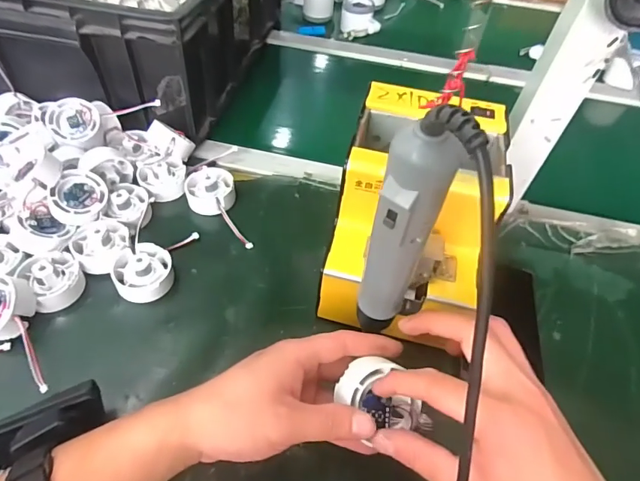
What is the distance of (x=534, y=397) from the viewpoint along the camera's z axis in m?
0.25

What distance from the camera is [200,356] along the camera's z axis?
37.0cm

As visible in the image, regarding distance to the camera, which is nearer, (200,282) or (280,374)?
(280,374)

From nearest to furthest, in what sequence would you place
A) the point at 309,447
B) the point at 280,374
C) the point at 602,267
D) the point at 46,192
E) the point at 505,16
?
the point at 280,374 < the point at 309,447 < the point at 46,192 < the point at 602,267 < the point at 505,16

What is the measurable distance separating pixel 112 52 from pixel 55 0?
71mm

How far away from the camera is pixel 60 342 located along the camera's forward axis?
1.224ft

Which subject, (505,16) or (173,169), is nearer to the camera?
(173,169)

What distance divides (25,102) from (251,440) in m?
0.51

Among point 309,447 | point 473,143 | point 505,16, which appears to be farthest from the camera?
point 505,16

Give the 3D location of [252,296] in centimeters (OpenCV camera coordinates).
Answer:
(-6.6, 5.3, 41.3)

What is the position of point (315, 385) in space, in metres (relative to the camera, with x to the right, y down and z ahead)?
(-0.004, 0.104, 0.313)

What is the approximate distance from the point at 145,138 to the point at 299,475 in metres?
0.40

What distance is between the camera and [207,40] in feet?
1.72

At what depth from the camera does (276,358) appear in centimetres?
28.2

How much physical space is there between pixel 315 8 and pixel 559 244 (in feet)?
2.00

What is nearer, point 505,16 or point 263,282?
point 263,282

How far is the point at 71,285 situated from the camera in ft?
1.29

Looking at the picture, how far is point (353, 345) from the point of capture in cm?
30.5

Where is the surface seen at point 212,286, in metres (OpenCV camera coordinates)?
(-0.106, 0.045, 0.419)

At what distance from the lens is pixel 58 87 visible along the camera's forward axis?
20.18 inches

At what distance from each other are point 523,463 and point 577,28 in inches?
12.70

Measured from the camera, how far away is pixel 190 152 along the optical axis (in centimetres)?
52.1

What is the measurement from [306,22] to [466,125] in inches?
31.93
